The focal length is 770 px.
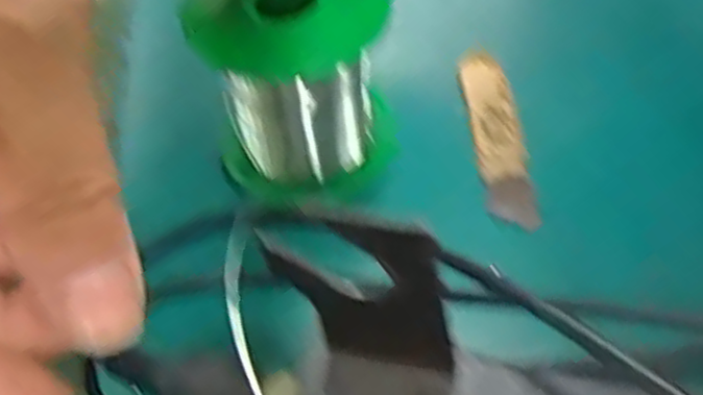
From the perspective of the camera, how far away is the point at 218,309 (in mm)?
196

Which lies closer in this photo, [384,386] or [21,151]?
[21,151]

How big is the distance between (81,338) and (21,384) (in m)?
0.021

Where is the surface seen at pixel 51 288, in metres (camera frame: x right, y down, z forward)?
(-0.052, 0.016, 0.132)

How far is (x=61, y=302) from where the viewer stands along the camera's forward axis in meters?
0.133

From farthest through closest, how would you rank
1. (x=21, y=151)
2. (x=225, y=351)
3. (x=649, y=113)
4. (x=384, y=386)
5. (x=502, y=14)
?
(x=502, y=14) > (x=649, y=113) > (x=225, y=351) > (x=384, y=386) > (x=21, y=151)

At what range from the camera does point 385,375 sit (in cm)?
17.2

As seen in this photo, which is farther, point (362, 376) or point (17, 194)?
point (362, 376)

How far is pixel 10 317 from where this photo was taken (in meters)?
0.159

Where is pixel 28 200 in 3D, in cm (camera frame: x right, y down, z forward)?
(-5.5, 0.1, 13.0)

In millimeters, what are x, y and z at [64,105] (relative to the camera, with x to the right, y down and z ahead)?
(-49, -16, 129)

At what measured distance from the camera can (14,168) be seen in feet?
0.420

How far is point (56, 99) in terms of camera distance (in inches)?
5.03

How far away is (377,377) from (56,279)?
0.074 metres

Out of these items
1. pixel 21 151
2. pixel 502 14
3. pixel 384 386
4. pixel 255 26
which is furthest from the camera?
pixel 502 14

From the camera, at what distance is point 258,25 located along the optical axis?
0.245 m

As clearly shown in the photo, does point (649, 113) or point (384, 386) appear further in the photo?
point (649, 113)

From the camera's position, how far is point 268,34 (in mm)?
243

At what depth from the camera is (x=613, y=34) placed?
397 millimetres

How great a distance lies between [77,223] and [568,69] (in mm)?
325

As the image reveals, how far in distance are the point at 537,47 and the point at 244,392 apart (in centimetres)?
28.6

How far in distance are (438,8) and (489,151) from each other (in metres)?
0.153
